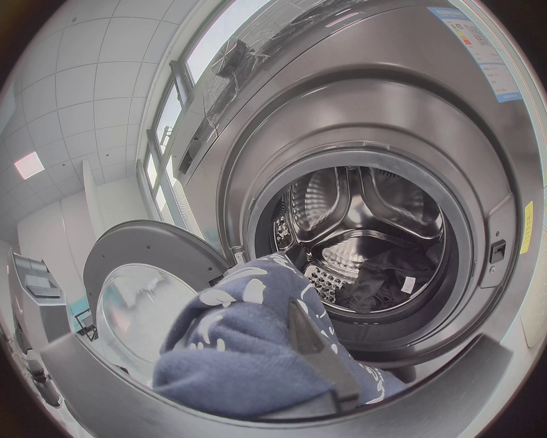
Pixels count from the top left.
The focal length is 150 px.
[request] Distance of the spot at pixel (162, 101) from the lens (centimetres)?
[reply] Depth: 144.7 centimetres.
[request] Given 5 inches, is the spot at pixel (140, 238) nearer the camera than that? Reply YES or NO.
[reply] NO
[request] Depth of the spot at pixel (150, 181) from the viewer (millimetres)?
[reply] The camera is 2587 millimetres from the spot at pixel (150, 181).
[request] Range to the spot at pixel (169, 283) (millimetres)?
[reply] 226 millimetres.
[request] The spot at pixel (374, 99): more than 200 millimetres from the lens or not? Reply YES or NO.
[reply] NO
